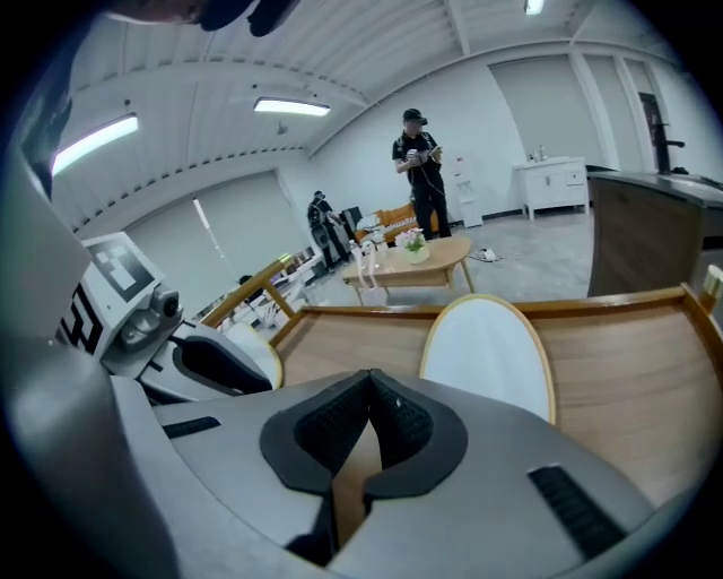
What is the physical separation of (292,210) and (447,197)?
3.127 m

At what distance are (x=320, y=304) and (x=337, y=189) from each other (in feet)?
9.333

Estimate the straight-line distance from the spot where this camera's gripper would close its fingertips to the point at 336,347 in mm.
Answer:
148

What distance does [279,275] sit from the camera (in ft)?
10.015

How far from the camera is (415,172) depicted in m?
1.498

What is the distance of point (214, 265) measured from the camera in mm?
2302

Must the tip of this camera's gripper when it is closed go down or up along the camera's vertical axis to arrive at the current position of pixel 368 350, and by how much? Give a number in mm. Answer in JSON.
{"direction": "down", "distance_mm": 24}

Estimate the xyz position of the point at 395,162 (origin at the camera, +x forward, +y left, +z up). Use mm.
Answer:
(1556, -264, 1343)

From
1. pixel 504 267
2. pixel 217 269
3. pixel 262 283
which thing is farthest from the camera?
pixel 217 269

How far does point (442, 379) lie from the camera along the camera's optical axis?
0.136 meters

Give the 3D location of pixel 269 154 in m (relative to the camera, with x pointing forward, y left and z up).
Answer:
(2.654, 2.075, 2.761)

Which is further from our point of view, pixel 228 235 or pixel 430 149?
pixel 228 235

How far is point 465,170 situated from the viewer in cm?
207.0

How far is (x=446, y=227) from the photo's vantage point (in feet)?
5.904

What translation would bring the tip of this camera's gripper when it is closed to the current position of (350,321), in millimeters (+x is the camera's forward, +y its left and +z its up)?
(173, 26, -1)

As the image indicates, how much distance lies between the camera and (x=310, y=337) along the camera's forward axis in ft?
0.976

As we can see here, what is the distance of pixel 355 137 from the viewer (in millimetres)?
2714

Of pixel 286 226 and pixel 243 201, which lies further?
pixel 286 226

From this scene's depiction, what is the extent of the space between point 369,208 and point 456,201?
1.798m

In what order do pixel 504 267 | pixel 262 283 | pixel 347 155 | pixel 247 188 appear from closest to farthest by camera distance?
pixel 262 283, pixel 504 267, pixel 247 188, pixel 347 155

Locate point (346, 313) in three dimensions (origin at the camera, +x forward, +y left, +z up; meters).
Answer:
(0.299, 0.044, -0.043)

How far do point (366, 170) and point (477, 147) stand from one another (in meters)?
2.069

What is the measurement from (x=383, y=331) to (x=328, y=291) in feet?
8.246

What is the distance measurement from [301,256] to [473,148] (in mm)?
3769

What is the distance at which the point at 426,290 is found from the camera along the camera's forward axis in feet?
4.920

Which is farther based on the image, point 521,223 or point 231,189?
point 231,189

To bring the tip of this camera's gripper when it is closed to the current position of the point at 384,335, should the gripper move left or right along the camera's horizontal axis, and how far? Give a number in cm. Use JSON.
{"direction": "right", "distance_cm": 2.5}
